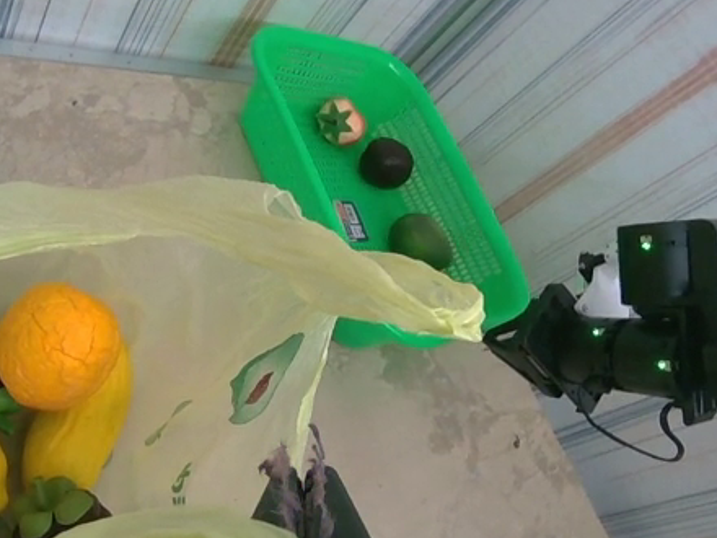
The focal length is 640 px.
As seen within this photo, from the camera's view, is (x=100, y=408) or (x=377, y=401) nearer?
(x=100, y=408)

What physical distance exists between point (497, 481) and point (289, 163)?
0.399 m

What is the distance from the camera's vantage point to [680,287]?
455mm

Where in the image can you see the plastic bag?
[219, 299]

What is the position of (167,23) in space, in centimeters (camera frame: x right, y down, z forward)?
(-20.6, -26.4, 66.8)

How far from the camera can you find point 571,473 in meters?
0.779

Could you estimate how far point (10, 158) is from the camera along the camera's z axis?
497 millimetres

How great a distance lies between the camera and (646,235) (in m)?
0.469

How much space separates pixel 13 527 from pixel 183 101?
1.511 ft

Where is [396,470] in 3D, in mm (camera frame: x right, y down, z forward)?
(35, 191, 606)

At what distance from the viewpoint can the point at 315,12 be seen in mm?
767

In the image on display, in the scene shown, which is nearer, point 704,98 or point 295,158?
point 295,158

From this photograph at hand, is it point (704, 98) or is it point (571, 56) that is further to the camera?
point (571, 56)

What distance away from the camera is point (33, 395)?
339 millimetres

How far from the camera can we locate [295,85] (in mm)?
746

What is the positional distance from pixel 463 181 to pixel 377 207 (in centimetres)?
10.6

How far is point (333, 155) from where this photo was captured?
779 millimetres

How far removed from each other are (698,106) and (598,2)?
0.171m
